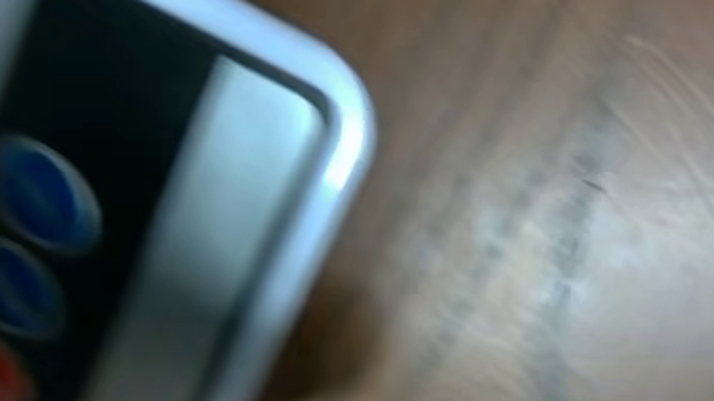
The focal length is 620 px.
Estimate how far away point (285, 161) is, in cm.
8.7
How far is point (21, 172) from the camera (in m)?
0.079
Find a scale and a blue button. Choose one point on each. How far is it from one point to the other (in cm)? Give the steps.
Scale: at (88, 136), depth ≈ 7.9 cm
Blue button: at (42, 197), depth ≈ 8.1 cm
Gap across the image ≈ 1.0 cm
Depth gap = 8.1 - 7.9 = 0.2 cm
Total distance = √(gap across the image² + depth gap²) = √(1.0² + 0.2²) = 1.0 cm
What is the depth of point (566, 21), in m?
0.107
